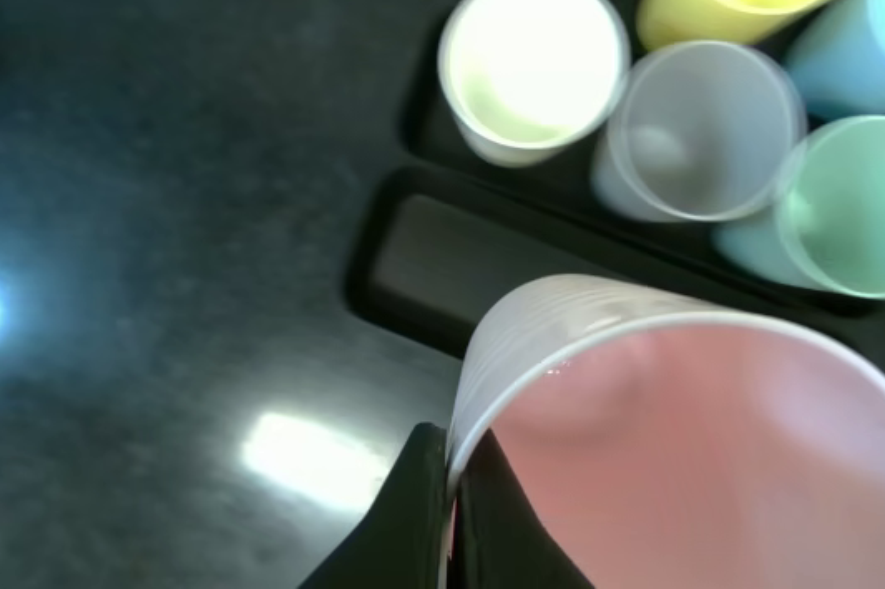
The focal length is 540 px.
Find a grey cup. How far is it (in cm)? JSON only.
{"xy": [699, 125], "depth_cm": 25.9}
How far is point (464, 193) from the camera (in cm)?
31.7
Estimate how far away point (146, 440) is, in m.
0.323
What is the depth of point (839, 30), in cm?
24.3
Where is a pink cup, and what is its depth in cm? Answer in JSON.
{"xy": [701, 440], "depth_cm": 12.8}
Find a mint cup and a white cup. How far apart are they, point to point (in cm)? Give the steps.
Mint cup: at (875, 198), depth ≈ 24.1 cm
White cup: at (533, 67), depth ≈ 24.2 cm
Difference across the image ≈ 16.6 cm
Depth difference = 24.2 - 24.1 = 0.1 cm
Total distance = √(difference across the image² + depth difference²) = √(16.6² + 0.1²) = 16.6 cm
